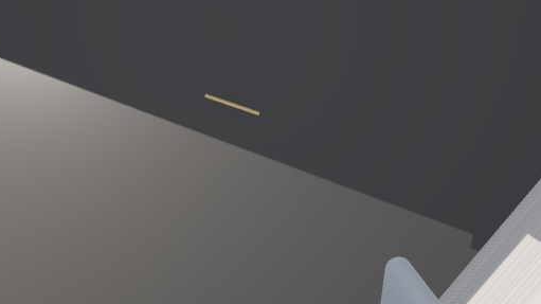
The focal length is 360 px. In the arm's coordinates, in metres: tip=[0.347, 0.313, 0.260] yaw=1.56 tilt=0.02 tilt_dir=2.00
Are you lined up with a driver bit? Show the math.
Driver bit: pixel (232, 104)
Spot straight below the gripper: (202, 93)
Gap right in the picture: about 0.027 m
Gap up in the picture: about -0.008 m
Picture right, in the arm's axes = (cos(yaw), sin(yaw)) = (cos(1.56), sin(1.56)) = (0.011, 1.000)
Picture up, in the arm's axes = (-sin(yaw), cos(yaw)) = (-1.000, 0.011)
Move = gap right * picture right + gap up * picture up = 0.027 * (0.011, 1.000) + (-0.008) * (-1.000, 0.011) = (0.008, 0.027) m
New position = tip + move = (0.347, 0.313) + (0.008, 0.027) = (0.355, 0.340) m
Distance to move = sqrt(0.008^2 + 0.027^2) = 0.028 m
Lined up (within 0.02 m)? 0.028 >= 0.02, so no
